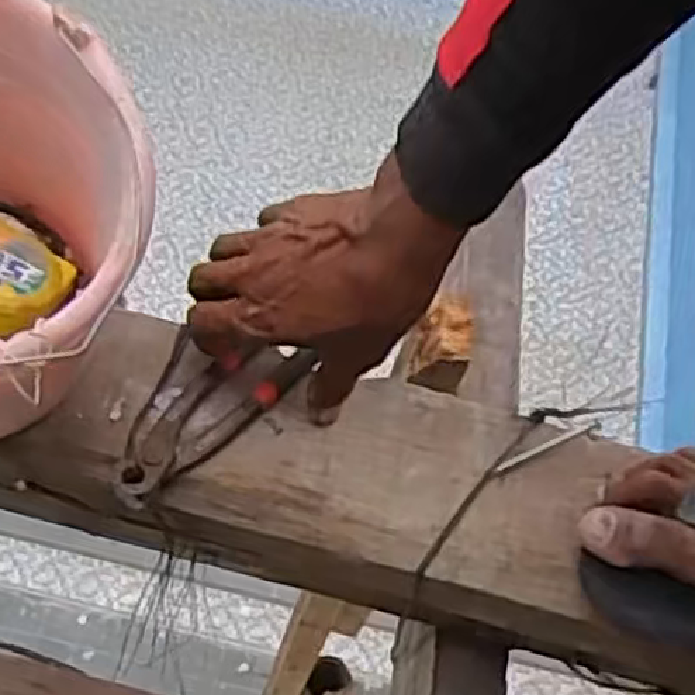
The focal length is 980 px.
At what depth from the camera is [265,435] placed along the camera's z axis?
1.854 feet

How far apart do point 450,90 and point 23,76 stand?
0.783ft

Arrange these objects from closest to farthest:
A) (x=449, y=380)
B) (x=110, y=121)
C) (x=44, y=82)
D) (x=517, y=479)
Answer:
(x=110, y=121), (x=44, y=82), (x=517, y=479), (x=449, y=380)

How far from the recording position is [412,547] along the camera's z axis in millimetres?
542

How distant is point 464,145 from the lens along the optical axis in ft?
1.426

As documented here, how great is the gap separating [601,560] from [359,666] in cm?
74.3

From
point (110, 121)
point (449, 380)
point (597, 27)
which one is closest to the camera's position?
point (597, 27)

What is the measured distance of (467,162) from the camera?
0.439m

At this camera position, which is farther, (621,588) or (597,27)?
(621,588)

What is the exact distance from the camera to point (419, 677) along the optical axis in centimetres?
63.3

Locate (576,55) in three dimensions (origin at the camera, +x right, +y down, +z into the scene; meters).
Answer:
(0.085, -0.109, 0.404)

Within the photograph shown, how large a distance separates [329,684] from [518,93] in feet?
3.213

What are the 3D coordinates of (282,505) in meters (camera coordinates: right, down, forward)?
(-0.037, 0.090, 0.550)

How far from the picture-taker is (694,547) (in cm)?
50.4

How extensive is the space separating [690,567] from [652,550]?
19mm

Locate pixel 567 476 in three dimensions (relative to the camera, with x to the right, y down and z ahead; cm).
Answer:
(12.4, 7.4, 57.0)

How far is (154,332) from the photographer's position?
0.593 meters

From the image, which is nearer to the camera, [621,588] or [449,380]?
[621,588]

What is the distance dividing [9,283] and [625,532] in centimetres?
35.2

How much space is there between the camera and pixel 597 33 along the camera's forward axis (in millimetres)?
398

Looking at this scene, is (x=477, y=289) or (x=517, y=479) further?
(x=477, y=289)

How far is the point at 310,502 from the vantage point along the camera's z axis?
550 mm
